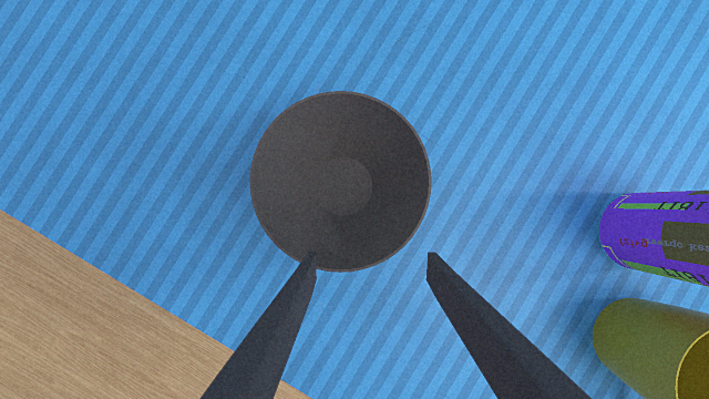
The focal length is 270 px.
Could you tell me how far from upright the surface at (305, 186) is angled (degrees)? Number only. 40
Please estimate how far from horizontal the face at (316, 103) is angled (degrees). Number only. 74
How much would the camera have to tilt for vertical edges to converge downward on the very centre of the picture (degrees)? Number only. 1
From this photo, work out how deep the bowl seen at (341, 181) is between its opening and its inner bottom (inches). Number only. 2.2
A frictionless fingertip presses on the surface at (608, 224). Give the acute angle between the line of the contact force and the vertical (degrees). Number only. 90
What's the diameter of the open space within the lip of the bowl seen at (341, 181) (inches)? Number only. 4.5
